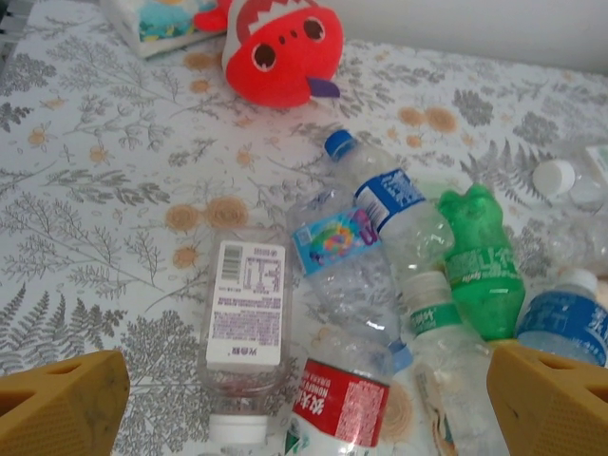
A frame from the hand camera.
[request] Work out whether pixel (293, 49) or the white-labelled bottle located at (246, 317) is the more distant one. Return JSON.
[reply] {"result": "pixel (293, 49)"}
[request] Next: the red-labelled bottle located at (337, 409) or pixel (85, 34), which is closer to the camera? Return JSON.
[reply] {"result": "red-labelled bottle located at (337, 409)"}
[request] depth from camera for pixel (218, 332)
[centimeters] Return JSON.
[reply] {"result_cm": 26.8}
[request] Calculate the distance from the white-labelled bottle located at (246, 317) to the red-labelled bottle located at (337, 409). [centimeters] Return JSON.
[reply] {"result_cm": 9.0}
